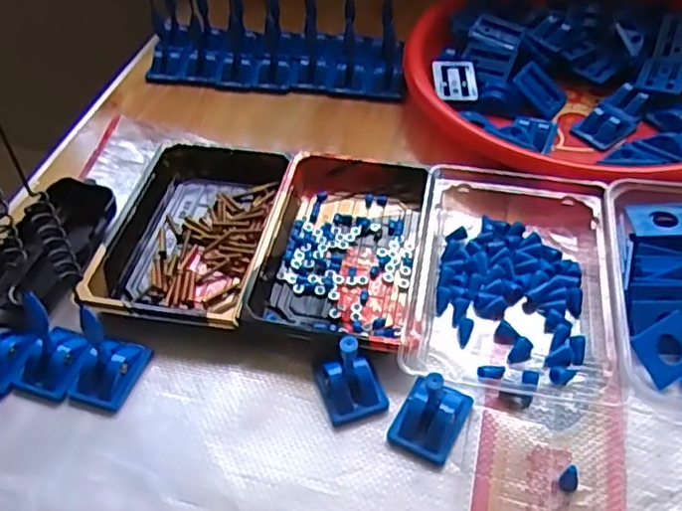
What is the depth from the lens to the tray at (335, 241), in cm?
43.2
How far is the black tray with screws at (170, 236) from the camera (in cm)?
45.5
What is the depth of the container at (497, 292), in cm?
41.1
